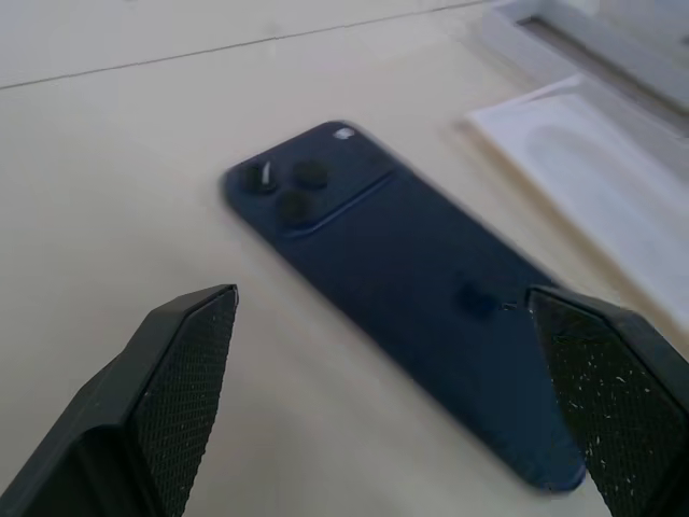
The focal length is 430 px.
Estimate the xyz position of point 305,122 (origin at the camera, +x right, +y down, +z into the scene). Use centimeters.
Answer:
(-1.9, -6.9, 21.0)

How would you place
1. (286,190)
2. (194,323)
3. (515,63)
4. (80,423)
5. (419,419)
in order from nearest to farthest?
(80,423)
(194,323)
(419,419)
(286,190)
(515,63)

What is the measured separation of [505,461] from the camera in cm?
12.5

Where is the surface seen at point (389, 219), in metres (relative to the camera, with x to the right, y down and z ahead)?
(0.018, -0.017, 0.172)

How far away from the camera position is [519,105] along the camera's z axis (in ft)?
0.848

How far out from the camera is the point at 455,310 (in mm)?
152

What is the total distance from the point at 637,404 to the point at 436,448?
0.246 ft

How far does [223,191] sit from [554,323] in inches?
5.22

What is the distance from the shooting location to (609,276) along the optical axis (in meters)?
0.190

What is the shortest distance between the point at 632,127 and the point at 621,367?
0.854 ft

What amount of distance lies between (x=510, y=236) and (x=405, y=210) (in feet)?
0.179

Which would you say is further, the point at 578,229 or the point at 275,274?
the point at 578,229

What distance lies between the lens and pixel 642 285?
190mm

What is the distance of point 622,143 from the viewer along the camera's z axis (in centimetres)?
26.2

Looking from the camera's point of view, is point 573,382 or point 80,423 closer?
point 80,423

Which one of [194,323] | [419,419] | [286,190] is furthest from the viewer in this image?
[286,190]

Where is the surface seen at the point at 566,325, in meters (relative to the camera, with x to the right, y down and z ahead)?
(0.044, 0.013, 0.084)

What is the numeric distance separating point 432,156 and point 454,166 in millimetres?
12

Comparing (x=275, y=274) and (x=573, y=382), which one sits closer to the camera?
(x=573, y=382)

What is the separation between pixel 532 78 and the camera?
0.286 meters

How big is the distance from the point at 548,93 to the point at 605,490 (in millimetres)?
263

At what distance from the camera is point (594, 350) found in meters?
0.075

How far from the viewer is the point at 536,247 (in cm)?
19.3
